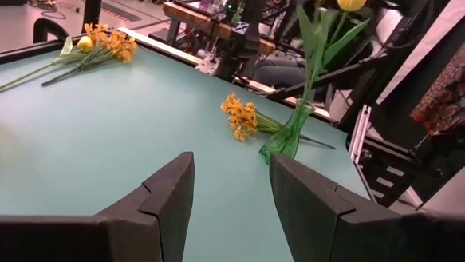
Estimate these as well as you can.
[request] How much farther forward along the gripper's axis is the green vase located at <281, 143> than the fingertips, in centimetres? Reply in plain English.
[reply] The fingertips would draw level with the green vase located at <281, 143> after a forward move of 34.7 centimetres.
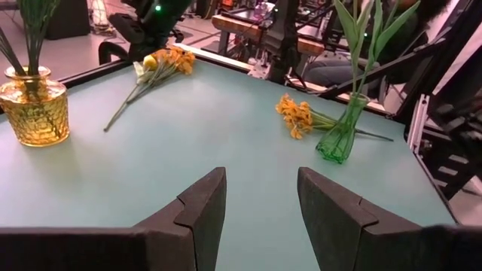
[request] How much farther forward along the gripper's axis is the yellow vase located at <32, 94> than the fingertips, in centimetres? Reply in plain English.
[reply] The fingertips would draw level with the yellow vase located at <32, 94> after a forward move of 21.6 centimetres.
